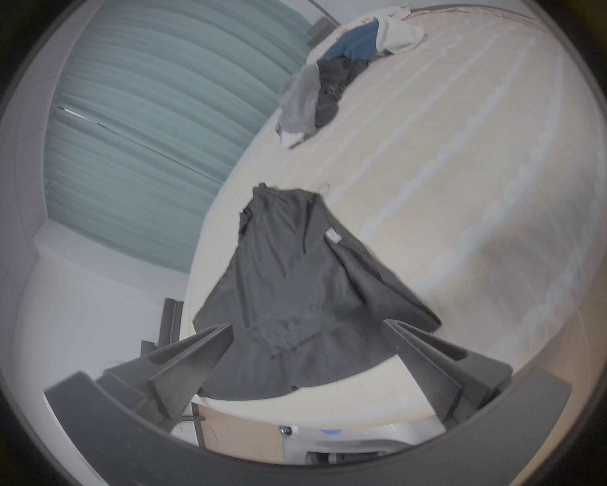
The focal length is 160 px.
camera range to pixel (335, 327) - 15 cm.
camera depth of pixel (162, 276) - 196 cm.
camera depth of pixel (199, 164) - 132 cm.
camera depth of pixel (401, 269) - 13 cm.
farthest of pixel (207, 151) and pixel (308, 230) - Pixel (207, 151).
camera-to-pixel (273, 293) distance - 24 cm.
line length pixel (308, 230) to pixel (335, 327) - 13 cm.
